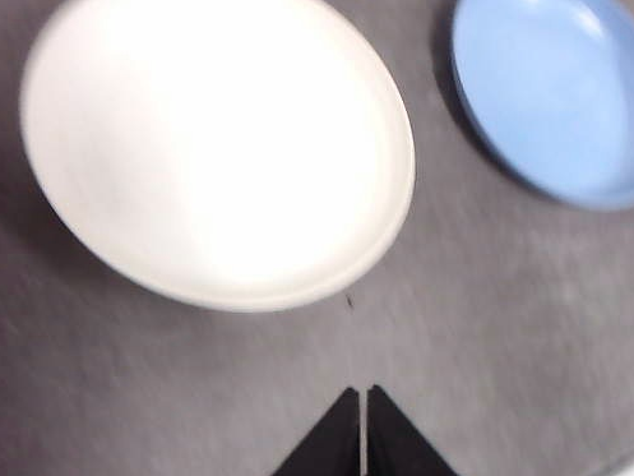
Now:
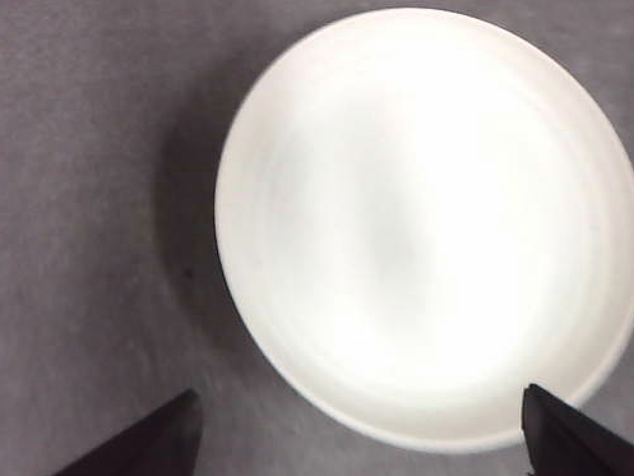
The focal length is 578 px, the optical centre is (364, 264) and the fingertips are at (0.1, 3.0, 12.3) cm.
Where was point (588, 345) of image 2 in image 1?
[374, 226]
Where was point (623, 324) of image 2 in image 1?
[399, 208]
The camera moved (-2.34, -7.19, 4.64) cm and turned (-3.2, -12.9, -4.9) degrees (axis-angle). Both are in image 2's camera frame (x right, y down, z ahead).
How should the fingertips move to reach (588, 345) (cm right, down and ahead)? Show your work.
Match in image 1: (374, 226)
Lens distortion: small
Without the rotation = (374, 226) rotated by (3.2, 12.9, 4.9) degrees = (512, 198)
Parallax in y = 198 - 345 = -147 px
Pixels from centre = 198 - 264 = -66 px
Depth = (focal length * move down - pixels from centre * move ahead) / parallax = (578 * (-7.19) - (-66) * 4.64) / (-147) = (-4155.82 - (-306.24)) / (-147) = -3849.58 / (-147) = 26.2 cm
Right of the camera = (x - centre x) * depth / focal length = (588 - 364) * 26.2 / 578 = 10.2 cm
Down from the camera = (y - centre y) * depth / focal length = (345 - 264) * 26.2 / 578 = 3.7 cm
Offset = (right, down, depth) - fingertips = (10.2, 3.7, 26.2) - (0.1, 3.0, 12.3) = (10.1, 0.7, 13.9) cm
Between the fingers? no
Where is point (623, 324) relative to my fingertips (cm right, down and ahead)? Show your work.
Match in image 1: (399, 208)
Lens distortion: small
Without the rotation = (399, 208) rotated by (3.2, 12.9, 4.9) degrees = (541, 181)
Parallax in y = 181 - 324 = -143 px
Pixels from centre = 181 - 264 = -83 px
Depth = (focal length * move down - pixels from centre * move ahead) / parallax = (578 * (-7.19) - (-83) * 4.64) / (-143) = (-4155.82 - (-385.12)) / (-143) = -3770.7 / (-143) = 26.4 cm
Right of the camera = (x - centre x) * depth / focal length = (623 - 364) * 26.4 / 578 = 11.8 cm
Down from the camera = (y - centre y) * depth / focal length = (324 - 264) * 26.4 / 578 = 2.7 cm
Offset = (right, down, depth) - fingertips = (11.8, 2.7, 26.4) - (0.1, 3.0, 12.3) = (11.7, -0.3, 14.1) cm
Between the fingers? no
